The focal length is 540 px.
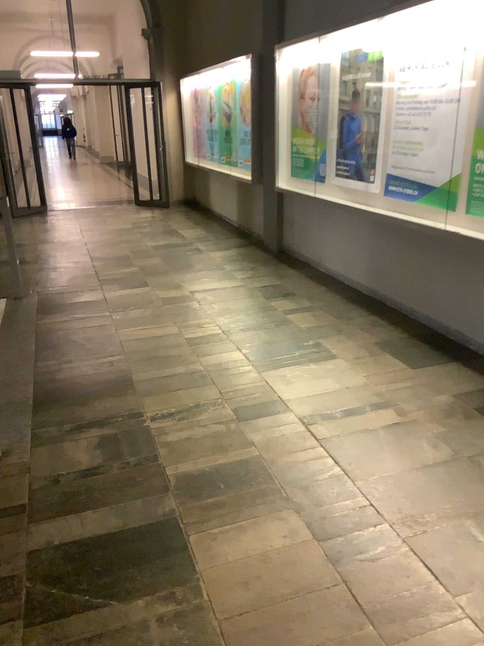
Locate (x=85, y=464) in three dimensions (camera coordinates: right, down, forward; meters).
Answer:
(-0.72, 0.69, 2.49)

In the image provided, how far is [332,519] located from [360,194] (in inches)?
125

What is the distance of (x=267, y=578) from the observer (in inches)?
73.1

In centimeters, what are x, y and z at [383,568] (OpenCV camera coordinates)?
(50, 88, 188)

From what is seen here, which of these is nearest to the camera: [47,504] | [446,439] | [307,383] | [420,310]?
[47,504]

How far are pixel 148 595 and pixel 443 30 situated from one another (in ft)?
11.9

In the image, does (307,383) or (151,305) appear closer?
(307,383)

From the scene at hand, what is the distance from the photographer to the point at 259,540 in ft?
6.64

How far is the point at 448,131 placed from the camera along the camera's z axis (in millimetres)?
3486

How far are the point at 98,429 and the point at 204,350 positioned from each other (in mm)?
1102

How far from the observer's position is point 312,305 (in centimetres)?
458

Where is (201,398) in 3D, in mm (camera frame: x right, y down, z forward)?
(-226, 475, 3076)

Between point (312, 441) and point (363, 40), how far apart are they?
324cm

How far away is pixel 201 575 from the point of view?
1876 millimetres

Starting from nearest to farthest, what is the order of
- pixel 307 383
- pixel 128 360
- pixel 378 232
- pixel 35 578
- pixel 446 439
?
1. pixel 35 578
2. pixel 446 439
3. pixel 307 383
4. pixel 128 360
5. pixel 378 232

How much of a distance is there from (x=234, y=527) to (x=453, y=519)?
861mm

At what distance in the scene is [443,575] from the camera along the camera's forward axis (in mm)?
1849

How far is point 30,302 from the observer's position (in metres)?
4.77

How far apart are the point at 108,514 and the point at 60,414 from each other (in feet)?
3.09

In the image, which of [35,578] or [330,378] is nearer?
[35,578]

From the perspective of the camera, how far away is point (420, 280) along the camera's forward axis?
4.06 metres

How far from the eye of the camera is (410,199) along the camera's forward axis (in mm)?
3967

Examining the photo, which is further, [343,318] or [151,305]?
[151,305]
